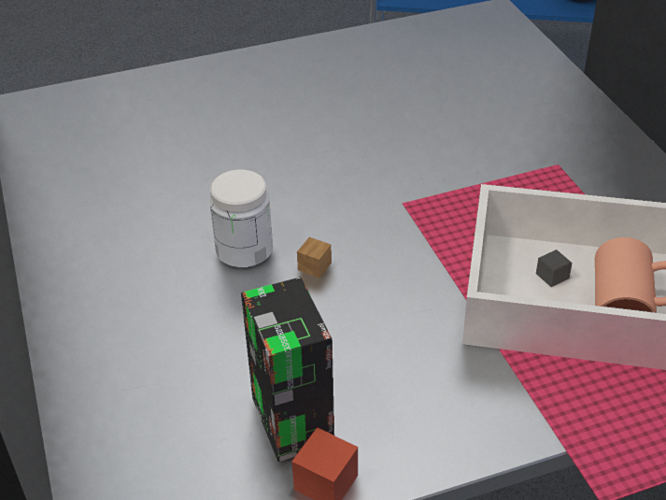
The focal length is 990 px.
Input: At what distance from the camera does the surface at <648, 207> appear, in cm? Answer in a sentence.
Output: Measured from the camera, the surface at <648, 207> is 118.9 centimetres away.
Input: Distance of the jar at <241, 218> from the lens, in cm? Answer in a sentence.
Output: The range from the camera to the jar at <241, 218> is 117.1 centimetres.
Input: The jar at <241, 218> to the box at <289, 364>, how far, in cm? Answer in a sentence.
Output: A string stretched from the jar at <241, 218> to the box at <289, 364> would measure 29.4 centimetres.
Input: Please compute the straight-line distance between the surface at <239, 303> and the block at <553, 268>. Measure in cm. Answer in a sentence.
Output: A string stretched from the surface at <239, 303> to the block at <553, 268> would measure 37.4 centimetres.
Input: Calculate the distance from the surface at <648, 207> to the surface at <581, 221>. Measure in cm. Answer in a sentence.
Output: Between the surface at <648, 207> and the surface at <581, 221>, the distance is 8.0 centimetres.
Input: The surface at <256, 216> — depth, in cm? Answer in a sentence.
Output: From the viewpoint of this photo, the surface at <256, 216> is 117.9 centimetres away.
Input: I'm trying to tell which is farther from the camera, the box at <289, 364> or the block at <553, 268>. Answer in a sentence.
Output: Between the box at <289, 364> and the block at <553, 268>, the more distant from the lens is the block.
